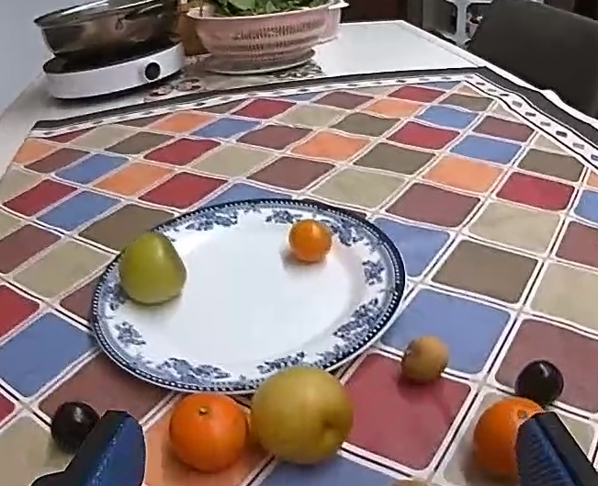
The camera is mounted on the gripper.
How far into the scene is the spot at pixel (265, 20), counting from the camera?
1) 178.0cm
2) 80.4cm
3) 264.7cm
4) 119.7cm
2
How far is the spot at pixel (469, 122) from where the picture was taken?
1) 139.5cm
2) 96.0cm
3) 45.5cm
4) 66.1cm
4
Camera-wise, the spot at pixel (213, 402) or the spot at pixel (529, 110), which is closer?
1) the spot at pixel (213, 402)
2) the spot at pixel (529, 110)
1
